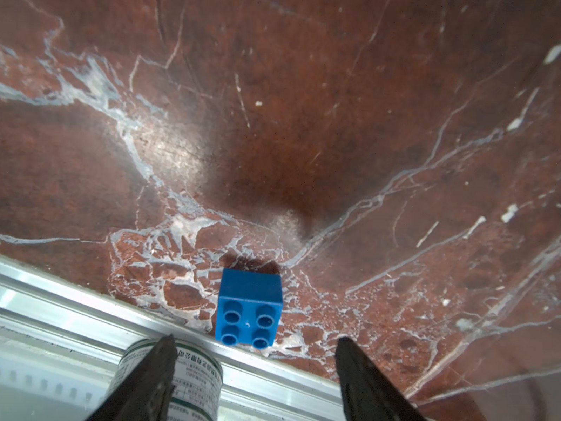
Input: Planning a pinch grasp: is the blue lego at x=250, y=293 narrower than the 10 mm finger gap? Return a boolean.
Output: False
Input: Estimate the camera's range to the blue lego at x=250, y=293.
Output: Around 0.117 m.
